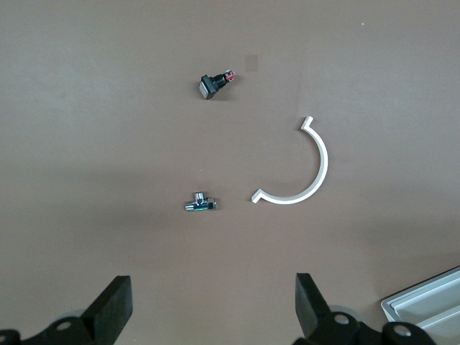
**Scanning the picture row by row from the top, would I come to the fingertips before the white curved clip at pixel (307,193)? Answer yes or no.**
No.

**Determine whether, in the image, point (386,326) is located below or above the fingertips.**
Below.

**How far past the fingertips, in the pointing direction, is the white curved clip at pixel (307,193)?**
0.374 m.

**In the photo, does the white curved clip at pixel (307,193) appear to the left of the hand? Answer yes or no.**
No.

